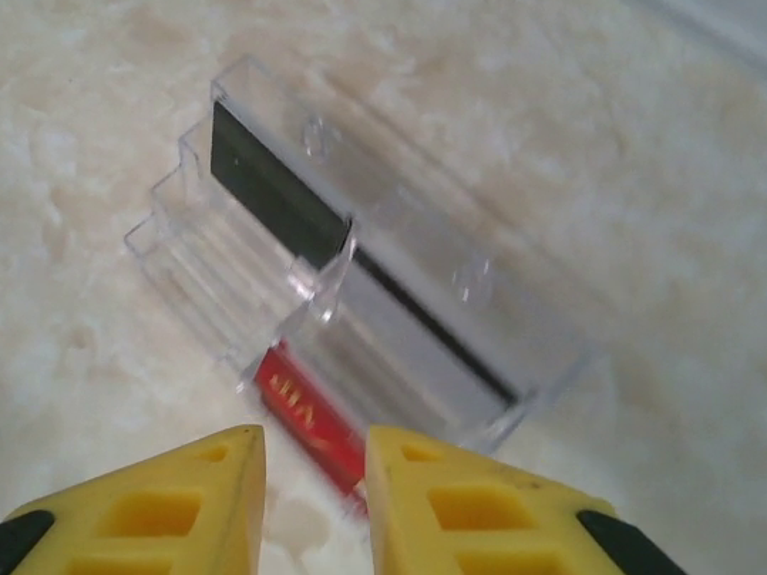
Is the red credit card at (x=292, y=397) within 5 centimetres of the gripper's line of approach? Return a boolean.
False
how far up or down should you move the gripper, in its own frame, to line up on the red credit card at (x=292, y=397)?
It's 0.106 metres down in the gripper's frame.
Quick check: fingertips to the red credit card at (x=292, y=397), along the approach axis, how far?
0.134 metres or so.
